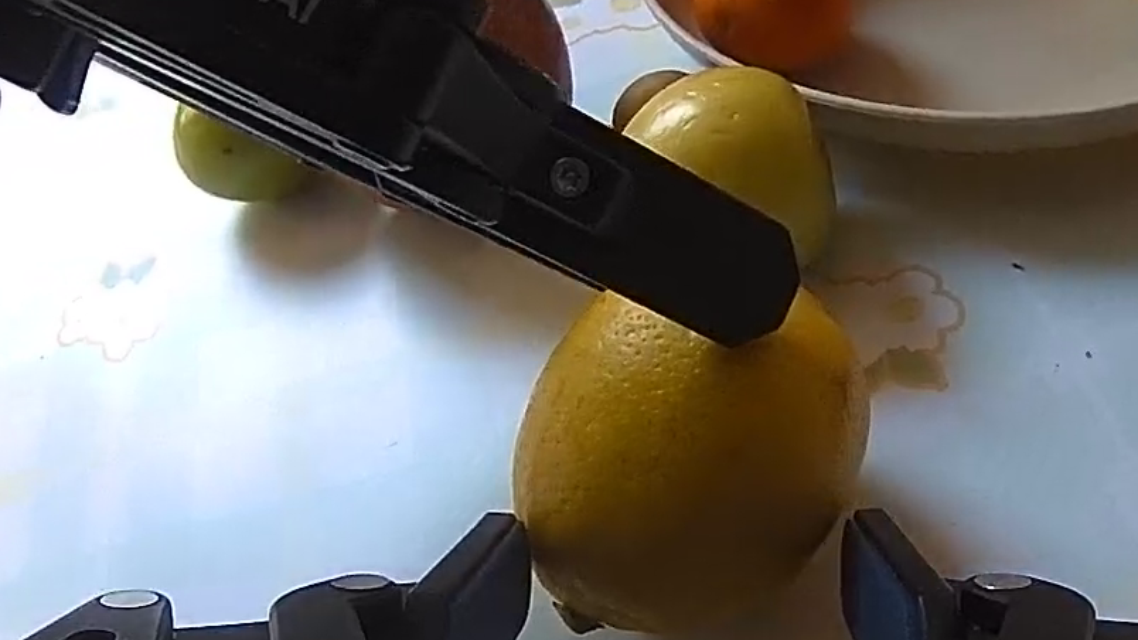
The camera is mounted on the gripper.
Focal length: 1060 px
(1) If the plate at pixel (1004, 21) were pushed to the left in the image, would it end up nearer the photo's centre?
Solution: yes
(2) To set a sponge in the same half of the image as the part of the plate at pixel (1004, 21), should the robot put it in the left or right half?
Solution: right
